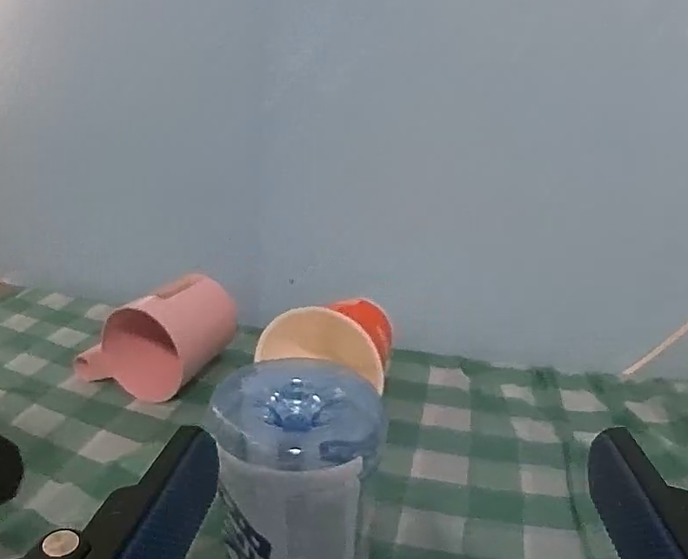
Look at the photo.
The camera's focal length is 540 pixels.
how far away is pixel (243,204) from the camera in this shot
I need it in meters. The depth is 0.48 m.
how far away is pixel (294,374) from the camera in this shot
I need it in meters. The depth is 0.22 m.
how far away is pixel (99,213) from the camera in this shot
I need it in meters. The depth is 0.52 m.
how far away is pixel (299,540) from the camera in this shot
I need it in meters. The depth is 0.18 m.
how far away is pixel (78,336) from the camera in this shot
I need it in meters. The depth is 0.46 m.
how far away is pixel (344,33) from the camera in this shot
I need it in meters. The depth is 0.42 m.
